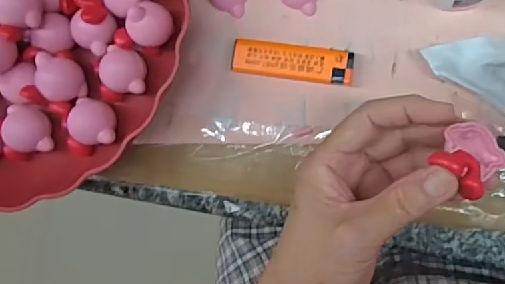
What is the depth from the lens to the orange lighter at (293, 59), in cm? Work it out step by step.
Opposite edges: (233, 54), (353, 69)
True span parallel to the image plane ≈ 8.1 cm
Span in the image = √((353 − 233)² + (69 − 54)²) = 121 px
Focal length ≈ 470 px
Depth = focal length × true span ÷ span in the image = 470 × 8.1 ÷ 121 = 31.5 cm
